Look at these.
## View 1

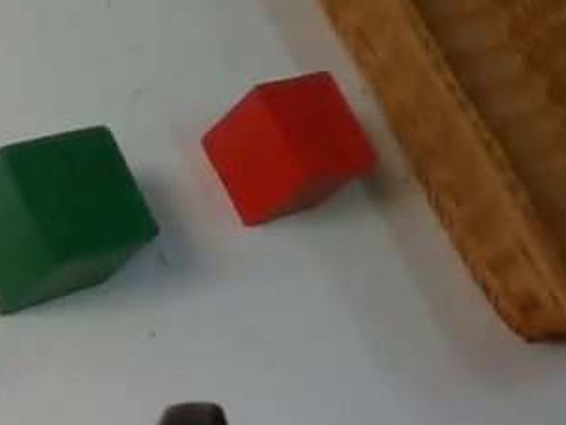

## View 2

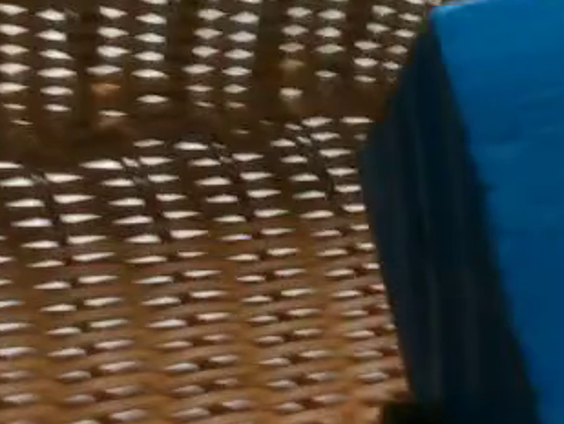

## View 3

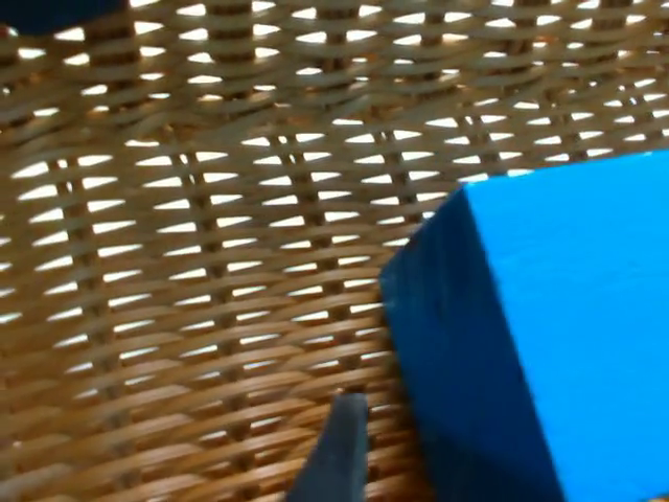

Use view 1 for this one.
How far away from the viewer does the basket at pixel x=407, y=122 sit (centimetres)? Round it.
60 cm.
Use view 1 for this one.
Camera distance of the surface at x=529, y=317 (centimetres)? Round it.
58 cm.
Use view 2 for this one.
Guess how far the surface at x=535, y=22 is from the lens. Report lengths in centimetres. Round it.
9 cm.
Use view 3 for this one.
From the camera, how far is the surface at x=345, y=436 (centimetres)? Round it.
10 cm.
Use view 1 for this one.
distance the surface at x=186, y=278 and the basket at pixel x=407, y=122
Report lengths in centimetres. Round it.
17 cm.
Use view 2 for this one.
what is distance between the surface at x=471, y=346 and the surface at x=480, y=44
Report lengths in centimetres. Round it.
3 cm.
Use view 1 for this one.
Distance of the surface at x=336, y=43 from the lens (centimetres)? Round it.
63 cm.
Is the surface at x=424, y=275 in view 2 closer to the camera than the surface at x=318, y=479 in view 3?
No.
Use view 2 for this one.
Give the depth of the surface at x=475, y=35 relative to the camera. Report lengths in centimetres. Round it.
9 cm.
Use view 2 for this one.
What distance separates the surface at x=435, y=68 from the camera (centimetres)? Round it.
10 cm.
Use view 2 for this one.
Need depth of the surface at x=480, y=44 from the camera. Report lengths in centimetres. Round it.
9 cm.
